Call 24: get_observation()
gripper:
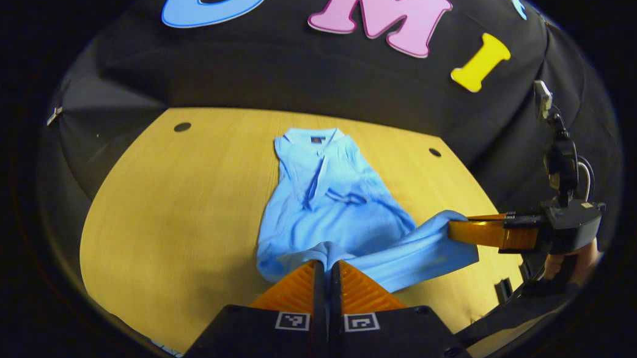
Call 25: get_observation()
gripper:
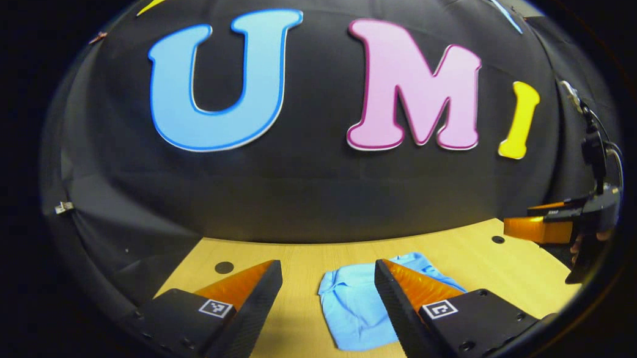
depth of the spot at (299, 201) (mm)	417
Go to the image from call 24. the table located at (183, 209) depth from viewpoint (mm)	283
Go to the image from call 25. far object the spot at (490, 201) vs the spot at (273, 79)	spot at (490, 201)
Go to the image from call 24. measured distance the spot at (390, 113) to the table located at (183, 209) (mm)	658
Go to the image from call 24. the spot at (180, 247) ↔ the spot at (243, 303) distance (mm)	136
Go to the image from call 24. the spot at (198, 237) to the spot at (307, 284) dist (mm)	238
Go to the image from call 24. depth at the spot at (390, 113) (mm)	607
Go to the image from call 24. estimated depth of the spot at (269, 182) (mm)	370
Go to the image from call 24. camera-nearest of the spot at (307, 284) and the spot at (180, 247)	spot at (307, 284)
